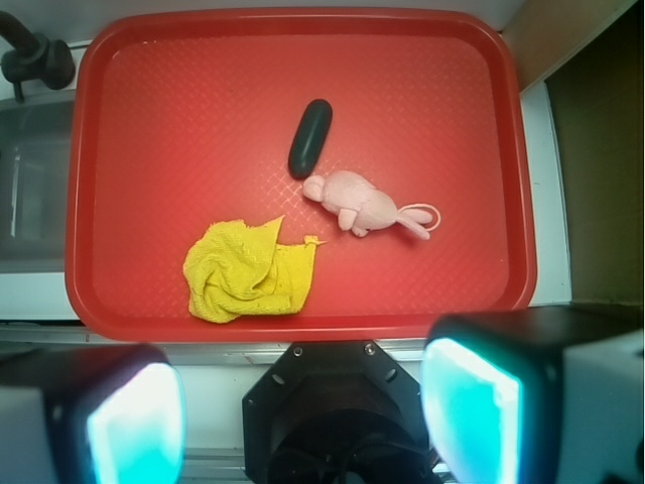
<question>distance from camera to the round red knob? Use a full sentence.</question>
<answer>I don't see any round red knob in this image.</answer>
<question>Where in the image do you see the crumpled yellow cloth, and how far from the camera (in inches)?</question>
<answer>(248, 271), 11.0 in</answer>
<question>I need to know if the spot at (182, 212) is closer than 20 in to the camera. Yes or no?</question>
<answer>yes</answer>
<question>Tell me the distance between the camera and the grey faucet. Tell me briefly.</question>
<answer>The grey faucet sits about 11.7 in away.</answer>
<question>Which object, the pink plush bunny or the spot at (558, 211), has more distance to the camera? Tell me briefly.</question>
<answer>It would be the spot at (558, 211).</answer>
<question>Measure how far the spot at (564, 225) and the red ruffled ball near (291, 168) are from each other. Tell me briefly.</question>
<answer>I don't see a red ruffled ball.</answer>
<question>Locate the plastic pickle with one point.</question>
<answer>(310, 139)</answer>
